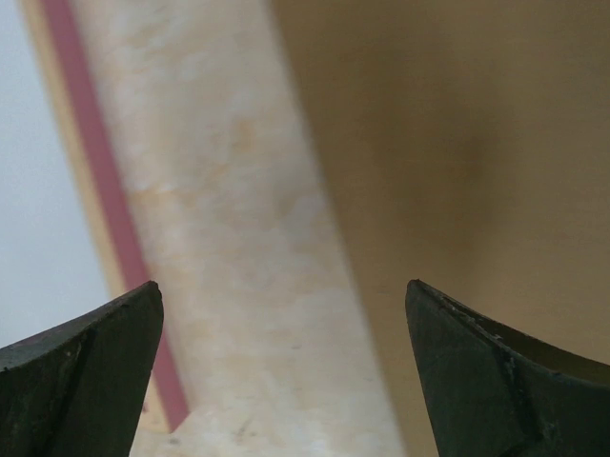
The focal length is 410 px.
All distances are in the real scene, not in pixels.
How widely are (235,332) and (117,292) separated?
3.13 inches

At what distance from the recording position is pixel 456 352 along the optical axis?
0.104m

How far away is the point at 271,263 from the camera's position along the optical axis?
0.224 metres

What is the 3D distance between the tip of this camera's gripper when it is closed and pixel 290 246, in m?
0.069

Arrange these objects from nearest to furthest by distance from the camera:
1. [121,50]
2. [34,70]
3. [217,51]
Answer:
[217,51], [121,50], [34,70]

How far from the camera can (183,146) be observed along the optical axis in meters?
0.225

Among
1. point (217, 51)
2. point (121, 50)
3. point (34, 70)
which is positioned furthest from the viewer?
point (34, 70)

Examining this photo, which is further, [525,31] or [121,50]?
[121,50]

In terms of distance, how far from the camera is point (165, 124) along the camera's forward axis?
0.739ft

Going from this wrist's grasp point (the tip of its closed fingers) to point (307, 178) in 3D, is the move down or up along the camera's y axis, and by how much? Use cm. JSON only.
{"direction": "up", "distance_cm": 4.6}

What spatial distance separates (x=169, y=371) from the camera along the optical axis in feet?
0.887

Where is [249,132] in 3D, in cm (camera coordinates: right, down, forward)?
(-2.8, -4.8, 20.8)

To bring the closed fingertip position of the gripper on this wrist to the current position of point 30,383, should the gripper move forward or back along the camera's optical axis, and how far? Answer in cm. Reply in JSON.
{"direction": "back", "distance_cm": 7.8}

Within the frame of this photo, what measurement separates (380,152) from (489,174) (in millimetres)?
46

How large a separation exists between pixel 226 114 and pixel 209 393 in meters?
0.179

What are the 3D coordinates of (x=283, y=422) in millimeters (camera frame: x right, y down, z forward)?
(-13, 119, 251)

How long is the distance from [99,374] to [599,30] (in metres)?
0.190

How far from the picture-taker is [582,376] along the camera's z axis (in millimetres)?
68

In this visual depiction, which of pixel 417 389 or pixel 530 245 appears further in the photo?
pixel 417 389

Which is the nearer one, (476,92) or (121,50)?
(476,92)

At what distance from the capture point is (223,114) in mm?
210

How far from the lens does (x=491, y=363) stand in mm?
86

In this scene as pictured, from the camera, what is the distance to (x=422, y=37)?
166mm

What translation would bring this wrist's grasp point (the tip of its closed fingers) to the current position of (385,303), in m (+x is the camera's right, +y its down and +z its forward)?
(0.047, 0.015, 0.055)

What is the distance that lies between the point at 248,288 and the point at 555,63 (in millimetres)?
176

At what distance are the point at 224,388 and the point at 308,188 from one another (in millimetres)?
146

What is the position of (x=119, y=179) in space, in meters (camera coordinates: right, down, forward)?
(-0.113, -0.030, 0.248)
